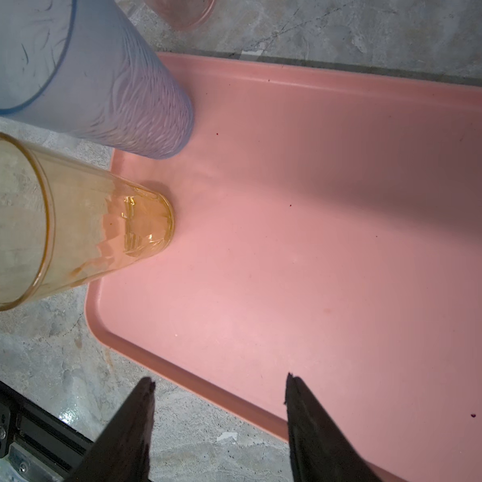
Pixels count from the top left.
1. How far is the salmon-pink tray at pixel [377, 260] from where the fingertips are? A rough figure will do. Say it as you would aloud.
seven inches
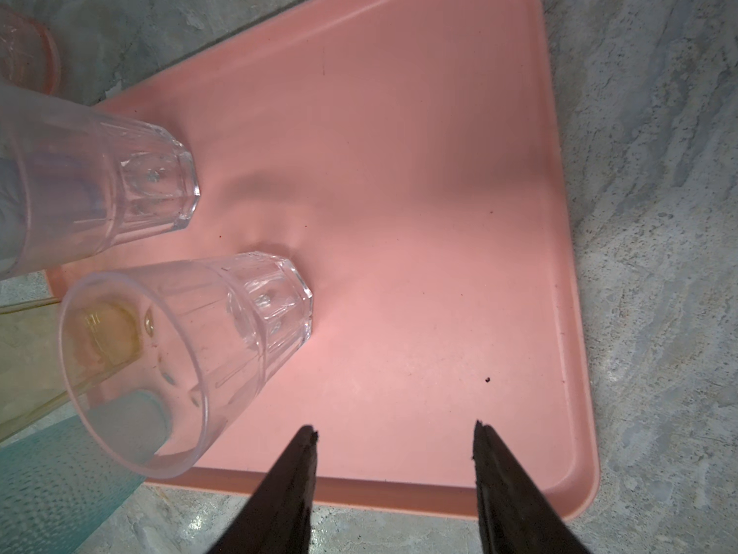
2. How far is the salmon-pink tray at pixel [365, 122] from where the fingertips are? A rough figure will do. Say it as you would aloud.
six inches
